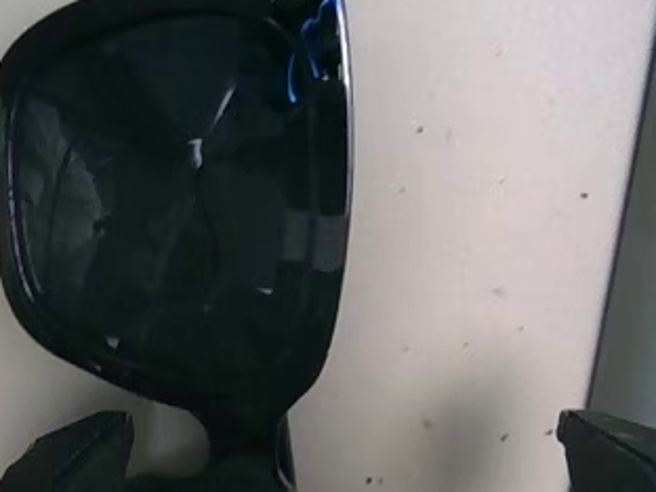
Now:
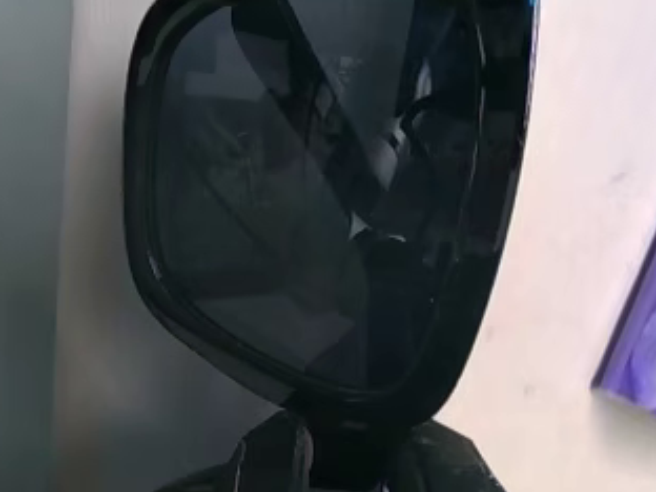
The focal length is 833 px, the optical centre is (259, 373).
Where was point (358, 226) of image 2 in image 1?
moved
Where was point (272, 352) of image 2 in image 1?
moved
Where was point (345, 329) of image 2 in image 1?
moved
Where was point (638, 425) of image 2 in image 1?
out of view
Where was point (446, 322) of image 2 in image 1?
on the gripper
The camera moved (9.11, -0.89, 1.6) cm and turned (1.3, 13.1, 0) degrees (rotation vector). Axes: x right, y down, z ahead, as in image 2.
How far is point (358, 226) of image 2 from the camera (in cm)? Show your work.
In image 1: it moved, so can't triangulate
Estimated depth ~ 10.7 cm
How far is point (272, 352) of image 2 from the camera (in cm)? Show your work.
In image 1: it moved, so can't triangulate
Estimated depth ~ 11.7 cm
